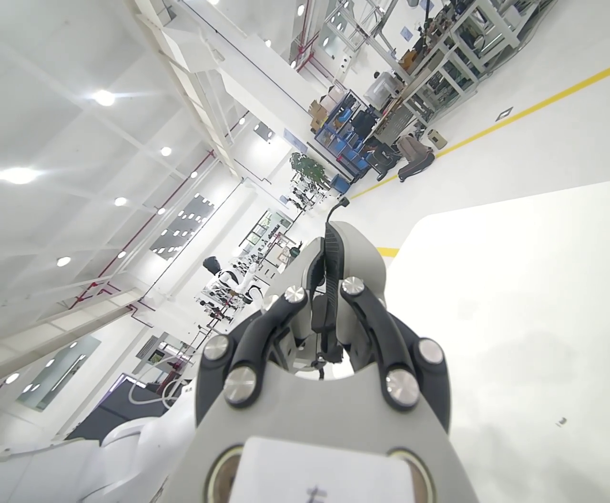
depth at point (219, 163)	6.51m
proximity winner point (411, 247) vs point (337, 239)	point (337, 239)
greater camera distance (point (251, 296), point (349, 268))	point (251, 296)
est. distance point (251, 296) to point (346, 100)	3.89m
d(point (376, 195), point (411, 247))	2.98m
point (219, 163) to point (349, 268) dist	7.52m
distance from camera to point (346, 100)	4.04m
